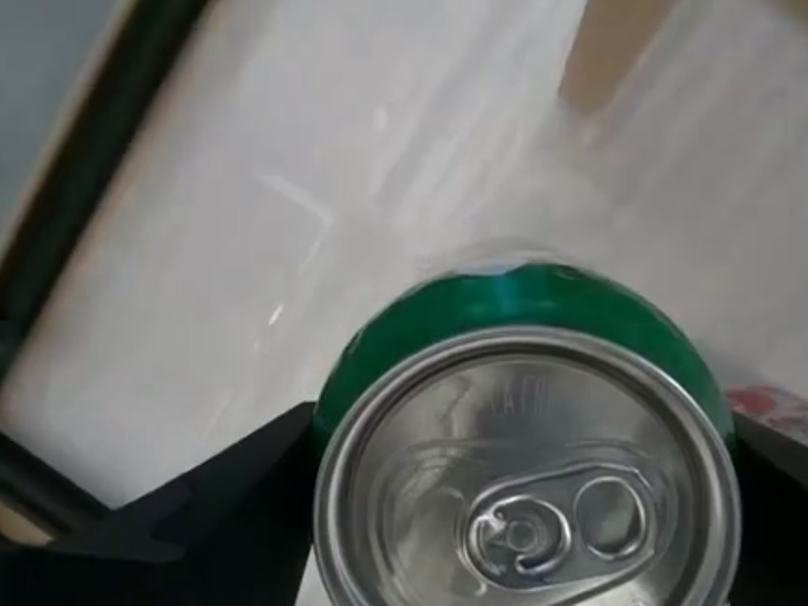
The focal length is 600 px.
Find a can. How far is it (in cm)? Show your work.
Location: (529, 532)
Opposite edges: (323, 466), (729, 460)
Size in the image = sqrt((729 - 323)^2 + (466 - 460)^2) = 406 px
Real size ≈ 5.1 cm
Depth = focal length * real size / size in the image = 600 * 5.1 / 406 = 7.5 cm
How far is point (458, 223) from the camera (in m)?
0.275
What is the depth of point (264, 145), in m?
0.281
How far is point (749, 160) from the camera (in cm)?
25.7
